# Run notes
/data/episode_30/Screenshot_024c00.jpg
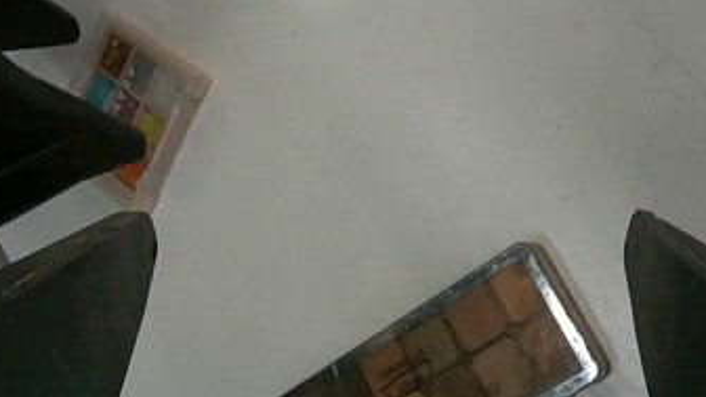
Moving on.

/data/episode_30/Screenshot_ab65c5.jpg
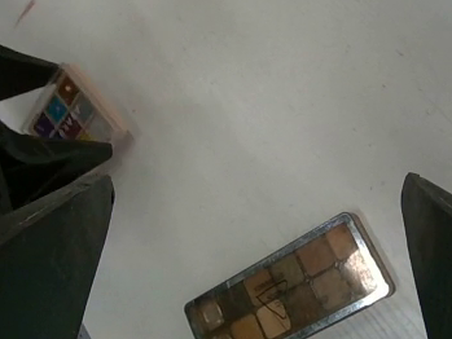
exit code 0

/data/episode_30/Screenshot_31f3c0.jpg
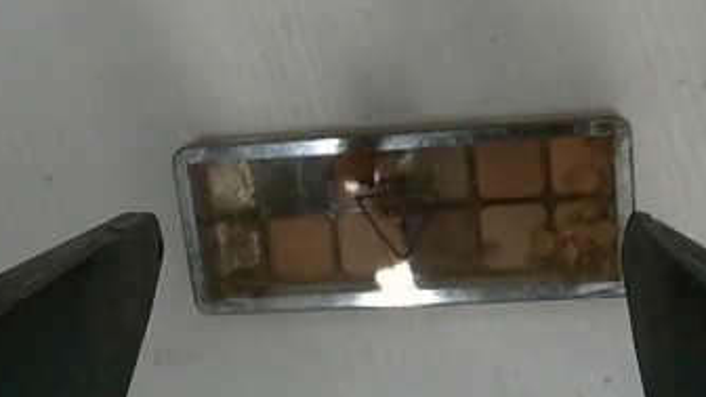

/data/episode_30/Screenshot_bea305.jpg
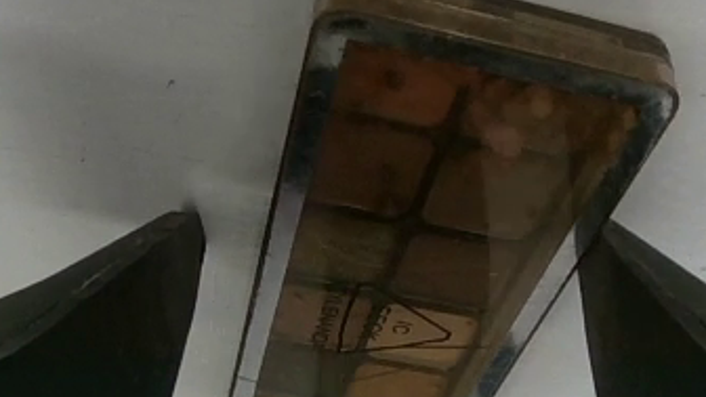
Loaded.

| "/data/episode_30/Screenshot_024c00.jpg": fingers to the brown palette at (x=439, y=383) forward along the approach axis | 4cm |
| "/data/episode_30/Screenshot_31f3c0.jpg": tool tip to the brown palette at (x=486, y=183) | 9cm |
